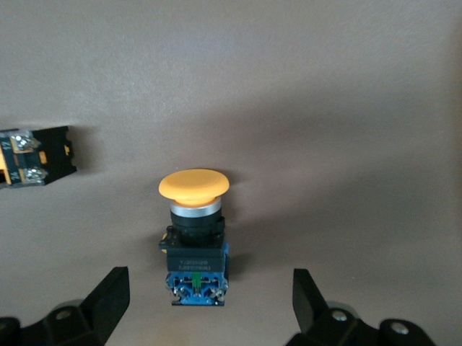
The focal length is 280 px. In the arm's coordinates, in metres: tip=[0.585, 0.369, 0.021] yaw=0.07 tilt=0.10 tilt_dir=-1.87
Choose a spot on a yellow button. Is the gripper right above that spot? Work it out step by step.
Yellow button: pixel (194, 234)
Where the gripper would land: (214, 275)
Offset right in the picture: about -0.010 m
Offset up in the picture: about 0.027 m
Picture right, in the arm's axes = (cos(yaw), sin(yaw)) = (cos(0.07), sin(0.07)) = (0.998, 0.070)
Picture up, in the arm's axes = (-sin(yaw), cos(yaw)) = (-0.070, 0.998)
Move = offset right * picture right + offset up * picture up = -0.010 * (0.998, 0.070) + 0.027 * (-0.070, 0.998) = (-0.012, 0.026) m
Goal = tip + move = (0.585, 0.369) + (-0.012, 0.026) = (0.573, 0.395) m
Length of the move = sqrt((-0.012)^2 + 0.026^2) = 0.029 m
Lined up (within 0.02 m)? 0.029 >= 0.02, so no
